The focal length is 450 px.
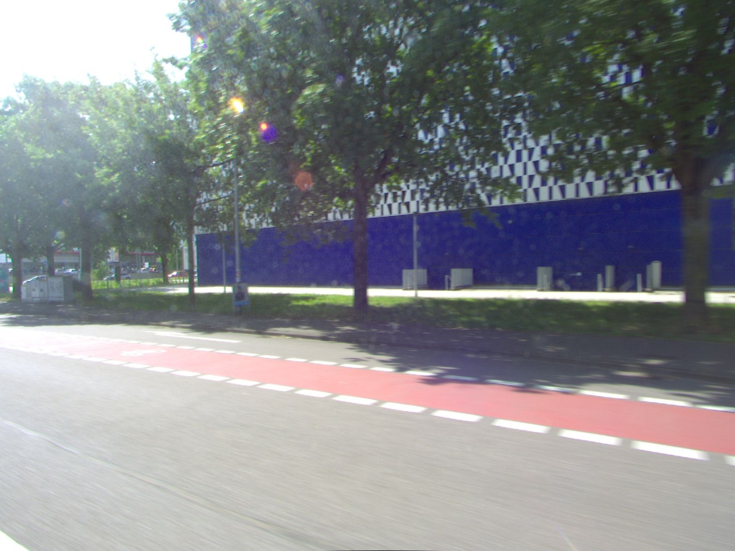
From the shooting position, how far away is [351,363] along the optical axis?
859 centimetres

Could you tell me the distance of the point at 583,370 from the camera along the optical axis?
7.90m

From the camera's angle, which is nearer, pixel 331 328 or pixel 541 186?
pixel 331 328

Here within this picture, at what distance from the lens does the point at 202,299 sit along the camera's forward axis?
83.3 ft

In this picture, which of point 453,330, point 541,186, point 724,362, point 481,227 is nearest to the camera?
point 724,362

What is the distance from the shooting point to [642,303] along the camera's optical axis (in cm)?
1594

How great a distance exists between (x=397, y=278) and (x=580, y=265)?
11896 millimetres

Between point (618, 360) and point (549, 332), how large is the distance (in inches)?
156

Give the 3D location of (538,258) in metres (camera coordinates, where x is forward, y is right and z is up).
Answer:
(26.14, 10.03, 0.96)

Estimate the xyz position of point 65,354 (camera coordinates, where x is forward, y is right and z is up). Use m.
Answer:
(9.71, -6.38, -1.62)

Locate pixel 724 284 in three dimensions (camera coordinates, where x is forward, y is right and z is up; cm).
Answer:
(2127, 1722, -41)

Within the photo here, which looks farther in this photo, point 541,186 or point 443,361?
point 541,186

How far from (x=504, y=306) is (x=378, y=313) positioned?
17.7 ft

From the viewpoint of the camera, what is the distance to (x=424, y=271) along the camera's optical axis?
30.0m

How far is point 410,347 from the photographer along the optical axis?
10763 millimetres

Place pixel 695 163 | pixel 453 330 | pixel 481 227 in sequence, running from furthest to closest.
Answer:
pixel 481 227
pixel 453 330
pixel 695 163

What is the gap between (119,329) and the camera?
15.0 metres

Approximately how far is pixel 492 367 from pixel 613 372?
6.70 feet

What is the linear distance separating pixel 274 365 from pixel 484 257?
2177 centimetres

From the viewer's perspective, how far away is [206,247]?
142ft

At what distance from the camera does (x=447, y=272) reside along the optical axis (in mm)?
29406

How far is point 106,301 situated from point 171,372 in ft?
71.3

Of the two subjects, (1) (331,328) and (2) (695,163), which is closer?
(2) (695,163)
